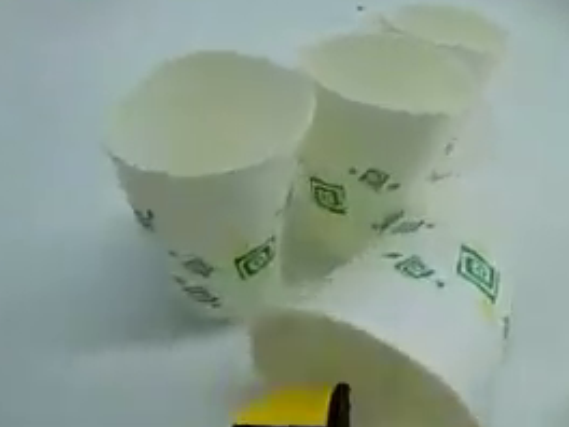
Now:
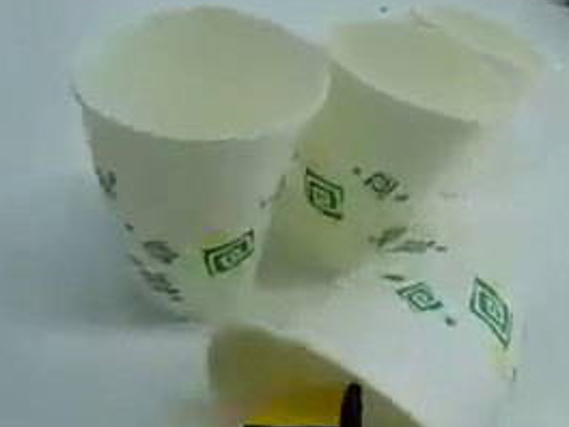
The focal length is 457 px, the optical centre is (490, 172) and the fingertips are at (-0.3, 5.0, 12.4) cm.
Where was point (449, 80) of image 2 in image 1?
[417, 79]
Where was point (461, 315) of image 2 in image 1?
[450, 278]
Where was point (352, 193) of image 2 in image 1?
[351, 189]
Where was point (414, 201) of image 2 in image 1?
[405, 188]
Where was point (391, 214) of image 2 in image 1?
[387, 202]
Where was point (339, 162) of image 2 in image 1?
[336, 166]
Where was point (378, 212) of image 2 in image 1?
[376, 202]
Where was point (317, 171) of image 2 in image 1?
[319, 176]
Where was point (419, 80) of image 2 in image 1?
[391, 84]
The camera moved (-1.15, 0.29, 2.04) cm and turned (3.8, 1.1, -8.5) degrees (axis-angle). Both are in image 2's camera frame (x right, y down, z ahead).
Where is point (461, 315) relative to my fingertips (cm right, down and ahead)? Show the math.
Same point in image 1: (450, 278)
Lens distortion: small
With the camera's turn undone = (450, 278) rotated by (-3.8, -1.1, 8.5) degrees = (423, 303)
Shift in x = 423 - 461 = -38 px
Pixels from centre = 423 - 490 = -67 px
Depth = (focal length × move right - pixels from centre × move ahead) / shift = (457 × (-1.15) - (-67) × 2.04) / (-38) = (-525.55 - (-136.68)) / (-38) = -388.87 / (-38) = 10.2 cm
Right of the camera = (x - centre x) × depth / focal length = (461 - 490) × 10.2 / 457 = -0.6 cm
Down from the camera = (y - centre y) × depth / focal length = (315 - 172) × 10.2 / 457 = 3.2 cm
Offset = (right, down, depth) - fingertips = (-0.6, 3.2, 10.2) - (-0.3, 5.0, 12.4) = (-0.3, -1.8, -2.2) cm
Between the fingers? maybe
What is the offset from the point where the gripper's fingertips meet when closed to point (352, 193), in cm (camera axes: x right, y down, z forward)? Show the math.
Same point in image 1: (351, 189)
Lens distortion: too large to triangulate
Estimated depth ≈ 13.9 cm
Right of the camera = (x - centre x) × depth / focal length = (352 - 490) × 13.9 / 457 = -4.2 cm
Down from the camera = (y - centre y) × depth / focal length = (193 - 172) × 13.9 / 457 = 0.6 cm
Offset = (right, down, depth) - fingertips = (-4.2, 0.6, 13.9) - (-0.3, 5.0, 12.4) = (-3.9, -4.4, 1.5) cm
Between the fingers? no
